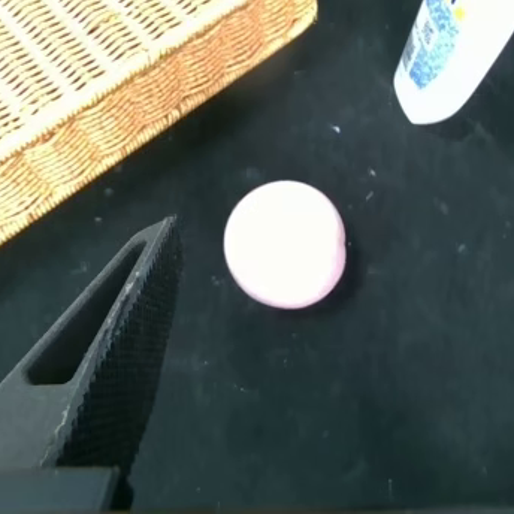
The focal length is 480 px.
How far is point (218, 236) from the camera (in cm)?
28.7
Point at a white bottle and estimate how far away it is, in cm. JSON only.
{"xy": [457, 44], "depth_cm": 24.6}
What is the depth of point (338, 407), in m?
0.26
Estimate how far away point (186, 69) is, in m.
0.28
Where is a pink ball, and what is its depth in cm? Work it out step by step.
Pixel: (286, 241)
Endpoints: (285, 181), (285, 308)
Apparent size = 308 - 181 = 127 px
True size ~ 6.7 cm
Distance = focal length * true size / apparent size = 480 * 6.7 / 127 = 25.3 cm
